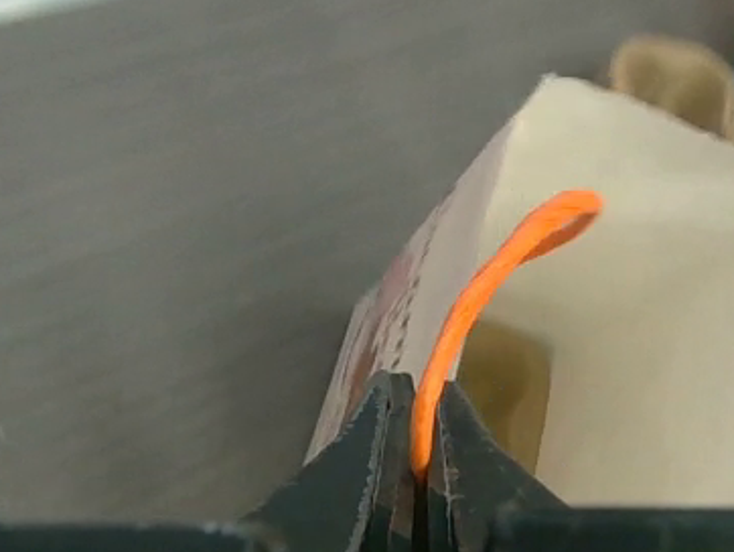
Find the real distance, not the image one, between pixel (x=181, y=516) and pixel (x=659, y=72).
41.1 centimeters
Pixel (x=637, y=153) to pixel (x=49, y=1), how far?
38.3 centimeters
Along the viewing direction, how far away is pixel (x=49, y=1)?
49.4 centimeters
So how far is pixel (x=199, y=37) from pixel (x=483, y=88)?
19.2 centimeters
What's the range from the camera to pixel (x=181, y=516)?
42.3 centimeters
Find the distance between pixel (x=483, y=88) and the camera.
55.4 centimeters
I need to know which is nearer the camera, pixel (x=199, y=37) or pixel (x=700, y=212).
Pixel (x=700, y=212)
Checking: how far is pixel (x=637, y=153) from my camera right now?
26.5 centimeters
